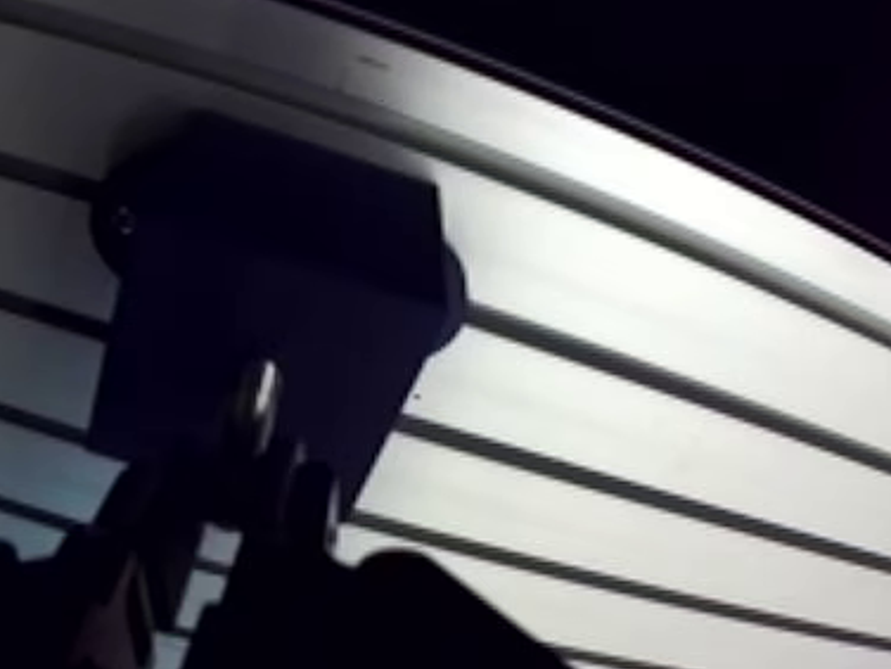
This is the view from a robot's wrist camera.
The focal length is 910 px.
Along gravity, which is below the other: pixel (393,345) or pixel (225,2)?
Pixel (225,2)
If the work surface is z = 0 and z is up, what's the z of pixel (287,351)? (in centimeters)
7.1 cm
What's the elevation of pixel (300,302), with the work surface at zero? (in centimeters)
7.0 cm
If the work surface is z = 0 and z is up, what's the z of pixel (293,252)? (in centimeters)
6.5 cm
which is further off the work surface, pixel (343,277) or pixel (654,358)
Pixel (343,277)
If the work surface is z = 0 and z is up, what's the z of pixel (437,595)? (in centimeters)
16.6 cm
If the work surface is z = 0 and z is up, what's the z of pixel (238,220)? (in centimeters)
6.0 cm
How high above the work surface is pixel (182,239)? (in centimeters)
7.0 cm
